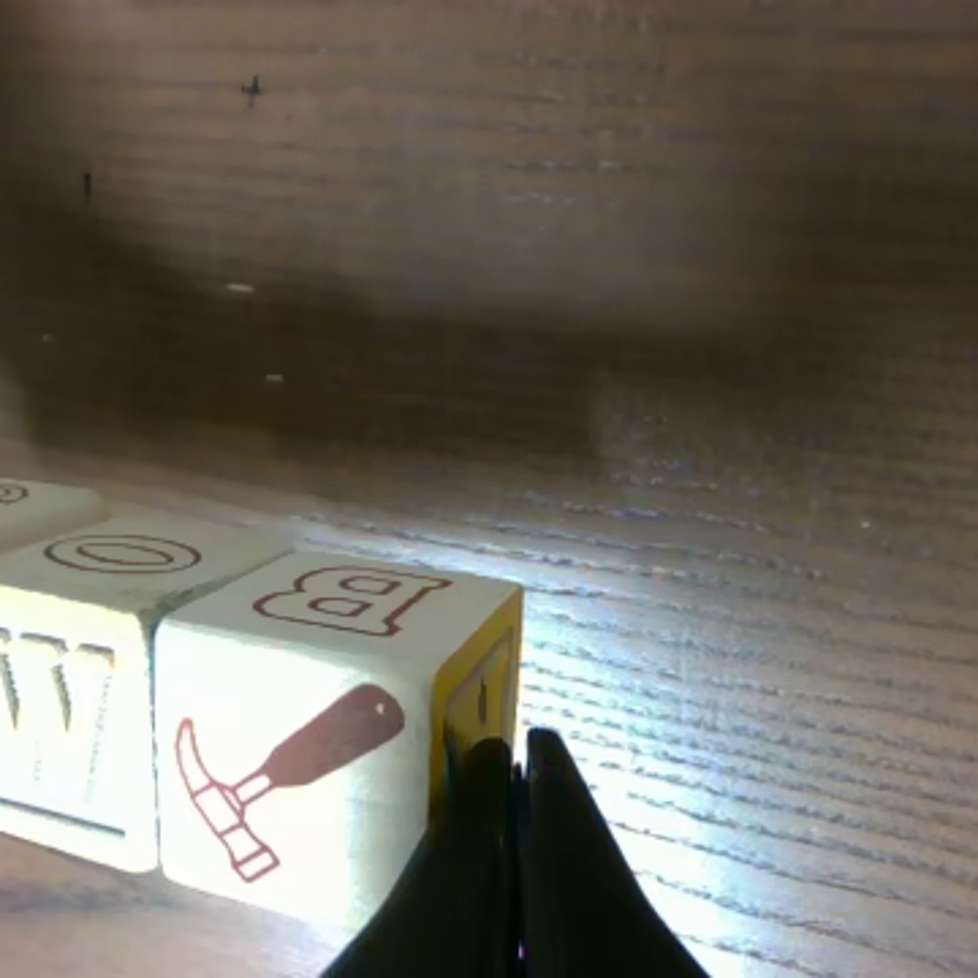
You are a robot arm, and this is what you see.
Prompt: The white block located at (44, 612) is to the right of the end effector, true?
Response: no

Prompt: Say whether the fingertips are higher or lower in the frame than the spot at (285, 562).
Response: lower

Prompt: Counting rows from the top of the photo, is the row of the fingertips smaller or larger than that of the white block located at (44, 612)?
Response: larger

